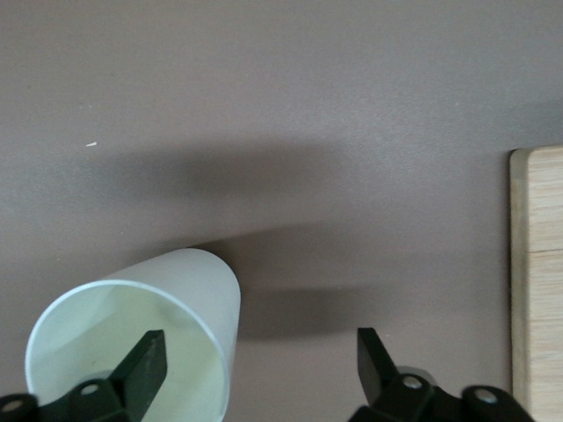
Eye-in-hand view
Operator: To set a sponge in the same half of the image as the cup at 182,292, should the robot put it in the left or right half? Answer in JSON.
Robot: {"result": "left"}
Operator: To find the cutting board at 537,169 in a copy of this photo rotated 180 degrees, should you look on the left or right? Answer in JSON.
Robot: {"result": "left"}
Operator: Laying a cloth over one half of the frame, left or right, which half leaves the part of the cutting board at 537,169 covered? Answer in JSON.
Robot: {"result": "right"}
